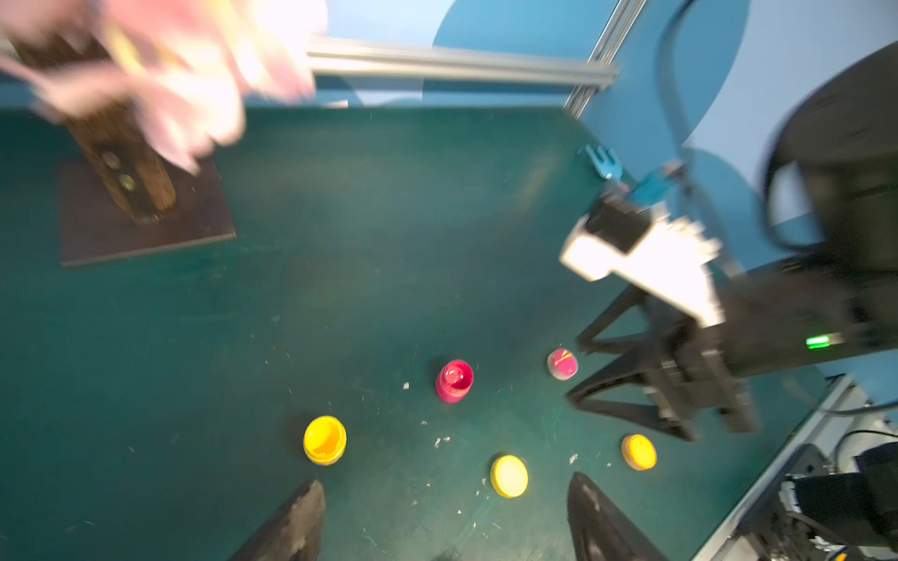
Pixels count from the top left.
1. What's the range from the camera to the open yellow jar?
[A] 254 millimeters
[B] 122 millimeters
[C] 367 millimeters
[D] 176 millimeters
A
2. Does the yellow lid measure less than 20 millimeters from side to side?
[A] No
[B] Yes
A
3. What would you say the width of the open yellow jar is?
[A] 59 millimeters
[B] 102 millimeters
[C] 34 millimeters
C
